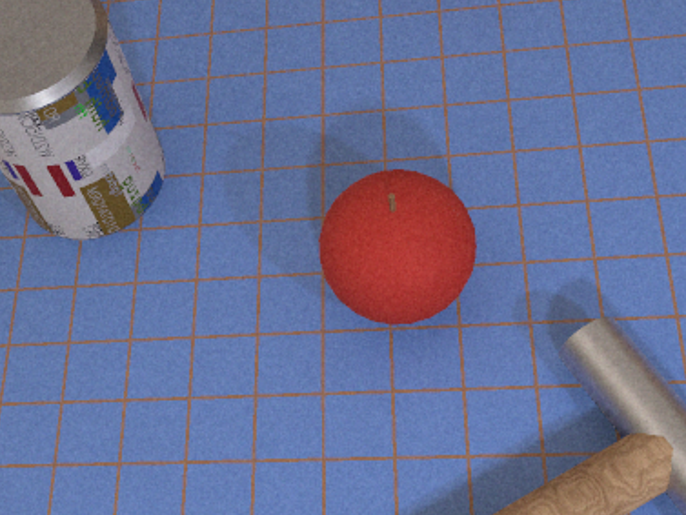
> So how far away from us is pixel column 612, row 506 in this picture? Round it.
Approx. 42 centimeters.
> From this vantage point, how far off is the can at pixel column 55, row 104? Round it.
Approx. 43 centimeters.
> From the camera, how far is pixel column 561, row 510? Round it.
Approx. 42 centimeters.
